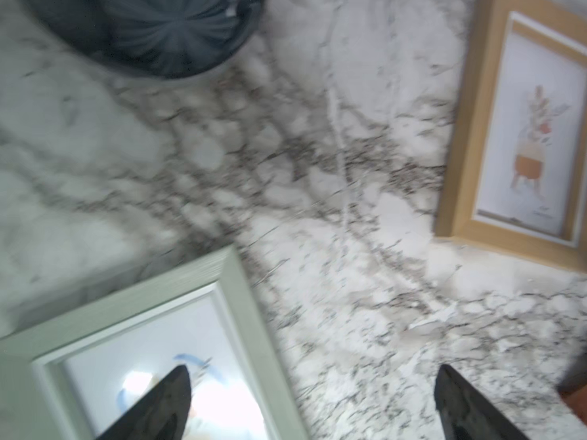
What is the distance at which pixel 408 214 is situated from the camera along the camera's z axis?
20.8cm

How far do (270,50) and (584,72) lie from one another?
0.928ft

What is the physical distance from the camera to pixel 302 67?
191 millimetres

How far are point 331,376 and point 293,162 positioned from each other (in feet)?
0.504

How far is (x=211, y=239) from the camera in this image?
185 mm

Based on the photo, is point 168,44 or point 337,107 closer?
point 168,44

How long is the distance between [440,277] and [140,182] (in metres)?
0.232

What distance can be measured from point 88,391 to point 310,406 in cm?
14.9

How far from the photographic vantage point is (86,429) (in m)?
0.173

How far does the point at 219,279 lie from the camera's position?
0.179 meters

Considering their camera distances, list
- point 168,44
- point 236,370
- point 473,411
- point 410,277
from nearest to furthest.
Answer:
point 473,411 < point 168,44 < point 236,370 < point 410,277

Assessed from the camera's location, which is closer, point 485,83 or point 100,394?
point 100,394

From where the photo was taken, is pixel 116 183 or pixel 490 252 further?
pixel 490 252

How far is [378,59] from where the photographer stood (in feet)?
0.657

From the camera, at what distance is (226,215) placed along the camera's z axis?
7.32 inches

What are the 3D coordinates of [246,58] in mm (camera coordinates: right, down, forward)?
(-32, -103, 185)

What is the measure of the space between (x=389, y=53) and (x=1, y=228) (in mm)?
278

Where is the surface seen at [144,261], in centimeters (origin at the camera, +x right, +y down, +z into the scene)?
(-9.7, 2.6, 17.8)

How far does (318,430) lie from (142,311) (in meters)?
0.153

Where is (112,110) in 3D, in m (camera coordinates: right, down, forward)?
(-0.113, -0.064, 0.174)

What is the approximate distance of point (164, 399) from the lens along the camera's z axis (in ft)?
0.258

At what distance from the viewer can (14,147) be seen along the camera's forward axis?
166 mm

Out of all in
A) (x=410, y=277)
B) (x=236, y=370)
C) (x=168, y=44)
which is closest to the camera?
(x=168, y=44)
